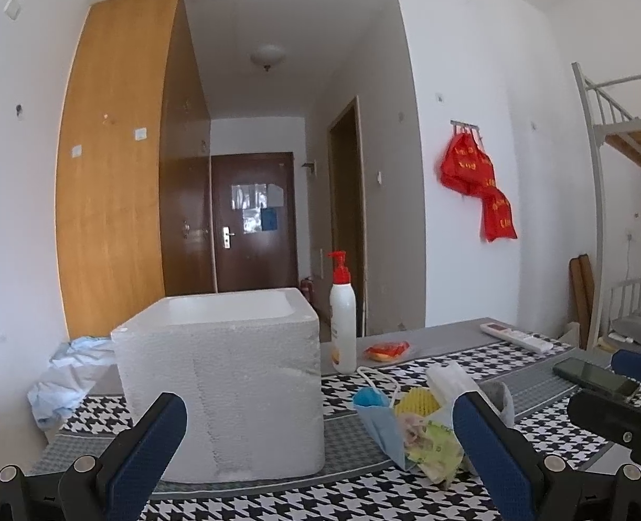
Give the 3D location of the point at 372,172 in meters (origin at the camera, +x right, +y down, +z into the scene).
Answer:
(0.355, -0.607, 2.150)

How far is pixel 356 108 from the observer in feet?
7.536

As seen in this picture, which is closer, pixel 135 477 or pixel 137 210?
pixel 135 477

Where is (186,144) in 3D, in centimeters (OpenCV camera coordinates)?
(-95.3, -86.3, 208.9)

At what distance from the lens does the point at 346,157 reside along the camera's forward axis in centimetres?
295.9

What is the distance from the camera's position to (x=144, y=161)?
4.308 ft

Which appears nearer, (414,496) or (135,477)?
(135,477)

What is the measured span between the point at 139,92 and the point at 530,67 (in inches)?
100.15

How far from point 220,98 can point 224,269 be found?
206.4cm

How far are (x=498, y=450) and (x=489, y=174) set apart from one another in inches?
67.92

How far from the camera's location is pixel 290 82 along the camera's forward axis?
9.679 ft

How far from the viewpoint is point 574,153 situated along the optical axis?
1.844 meters

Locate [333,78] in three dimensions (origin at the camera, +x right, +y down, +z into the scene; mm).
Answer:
(129, -1766, 2766)

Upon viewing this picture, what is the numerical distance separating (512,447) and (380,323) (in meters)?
2.141

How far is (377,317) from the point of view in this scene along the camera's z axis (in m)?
2.185

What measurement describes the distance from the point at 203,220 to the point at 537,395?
123.65 inches

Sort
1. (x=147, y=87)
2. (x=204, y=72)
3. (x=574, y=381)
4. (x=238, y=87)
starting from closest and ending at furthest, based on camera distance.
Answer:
1. (x=574, y=381)
2. (x=147, y=87)
3. (x=204, y=72)
4. (x=238, y=87)

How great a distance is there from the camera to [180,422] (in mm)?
94

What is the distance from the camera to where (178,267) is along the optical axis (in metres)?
1.732

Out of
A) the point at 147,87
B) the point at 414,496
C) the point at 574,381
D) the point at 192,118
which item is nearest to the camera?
the point at 414,496

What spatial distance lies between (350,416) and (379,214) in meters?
1.822

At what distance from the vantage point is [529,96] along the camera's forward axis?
1711 millimetres
